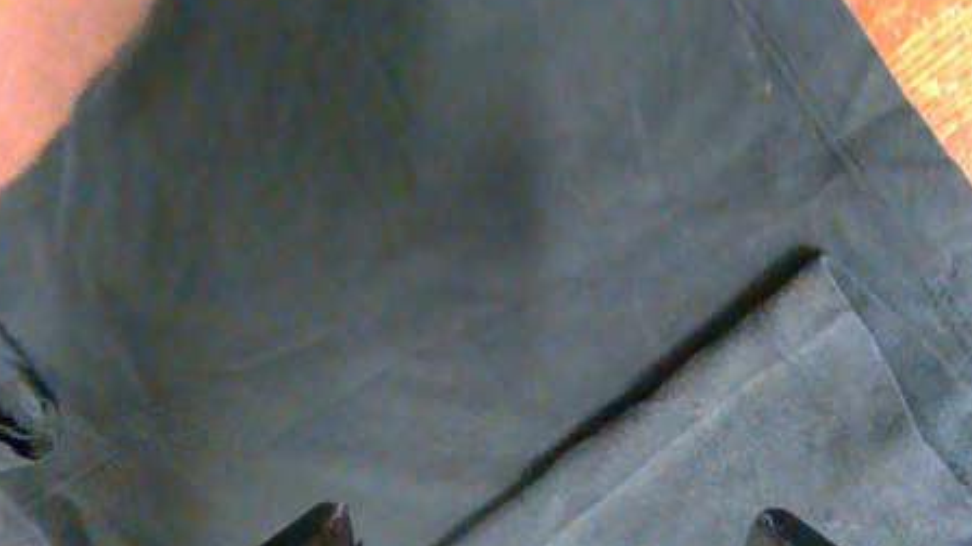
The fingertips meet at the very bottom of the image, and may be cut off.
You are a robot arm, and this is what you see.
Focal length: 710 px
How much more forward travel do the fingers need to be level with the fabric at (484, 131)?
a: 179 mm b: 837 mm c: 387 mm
a
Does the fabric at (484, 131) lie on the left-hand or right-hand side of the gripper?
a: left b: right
a
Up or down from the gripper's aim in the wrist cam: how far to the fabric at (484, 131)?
16 mm up.
